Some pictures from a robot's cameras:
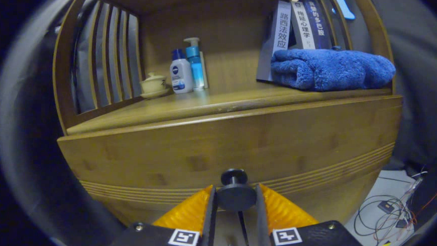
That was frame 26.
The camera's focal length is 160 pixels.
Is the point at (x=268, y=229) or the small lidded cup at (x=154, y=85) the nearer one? The point at (x=268, y=229)
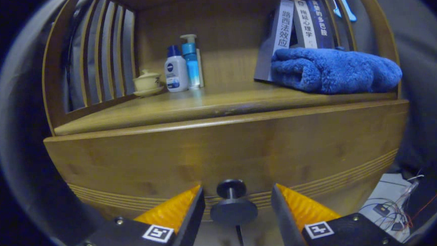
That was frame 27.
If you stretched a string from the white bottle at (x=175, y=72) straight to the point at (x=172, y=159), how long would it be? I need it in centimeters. ~30.1 centimetres
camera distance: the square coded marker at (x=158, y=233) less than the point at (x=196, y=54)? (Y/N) Y
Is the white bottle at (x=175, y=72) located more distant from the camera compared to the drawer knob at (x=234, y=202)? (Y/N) Y
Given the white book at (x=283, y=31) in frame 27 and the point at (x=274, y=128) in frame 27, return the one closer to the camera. The point at (x=274, y=128) in frame 27
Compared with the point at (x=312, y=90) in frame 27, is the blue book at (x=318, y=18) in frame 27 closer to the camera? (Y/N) N
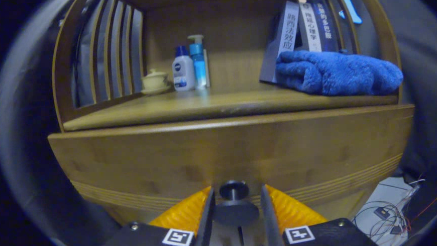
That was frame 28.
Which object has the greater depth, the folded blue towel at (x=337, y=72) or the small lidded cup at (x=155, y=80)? The small lidded cup
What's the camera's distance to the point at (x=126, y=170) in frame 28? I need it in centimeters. ~15.0 centimetres
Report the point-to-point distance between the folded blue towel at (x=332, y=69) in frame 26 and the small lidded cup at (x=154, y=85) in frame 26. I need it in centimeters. ~40.3 centimetres
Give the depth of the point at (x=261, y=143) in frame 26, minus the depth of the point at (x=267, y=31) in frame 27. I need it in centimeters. -20.7 centimetres
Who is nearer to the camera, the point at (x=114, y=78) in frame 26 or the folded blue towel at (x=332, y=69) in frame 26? The folded blue towel at (x=332, y=69) in frame 26
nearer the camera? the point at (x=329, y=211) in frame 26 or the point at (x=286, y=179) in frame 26 The point at (x=286, y=179) in frame 26
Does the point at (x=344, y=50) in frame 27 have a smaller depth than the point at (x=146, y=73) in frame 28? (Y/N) Y
